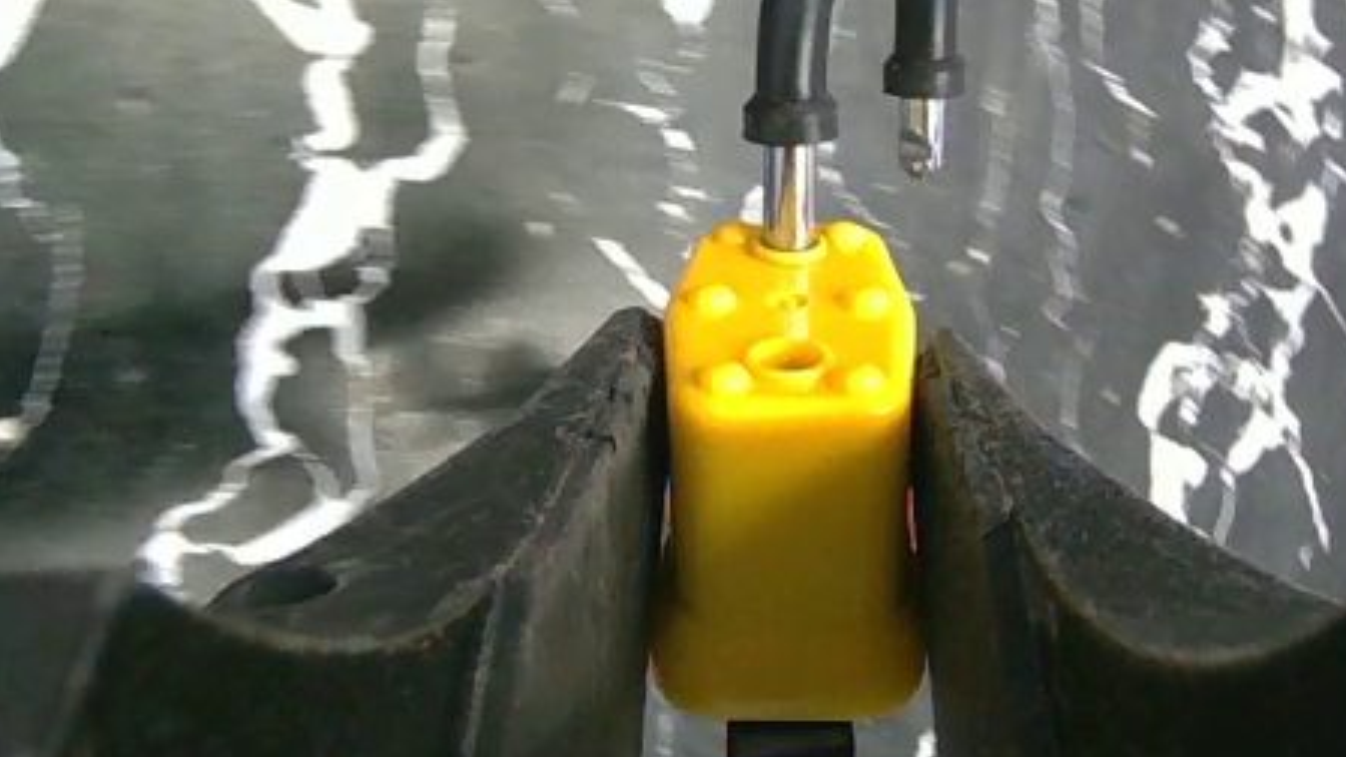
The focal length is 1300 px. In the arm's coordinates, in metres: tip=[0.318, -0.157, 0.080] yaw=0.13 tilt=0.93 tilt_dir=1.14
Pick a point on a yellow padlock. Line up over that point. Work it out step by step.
Yellow padlock: at (791, 337)
Going straight down, the gripper lands at: (552, 269)
Offset right in the image ~ -0.011 m (measured parallel to the ground, though from here the point appears right of the landing spot)
Offset up in the image ~ 0.008 m (measured parallel to the ground, though from here the point appears below the landing spot)
Image right, in the arm's axes = (cos(yaw), sin(yaw)) = (cos(0.13), sin(0.13)) = (0.992, 0.130)
Image up, in the arm's axes = (-sin(yaw), cos(yaw)) = (-0.130, 0.992)
Move = offset right * image right + offset up * image up = -0.011 * (0.992, 0.130) + 0.008 * (-0.130, 0.992) = (-0.012, 0.007) m
Target = tip + move = (0.318, -0.157) + (-0.012, 0.007) = (0.306, -0.150) m
Length of the move = sqrt((-0.012)**2 + 0.007**2) = 0.014 m
Lined up to begin with (within 0.02 m)? 0.014 < 0.02, so yes
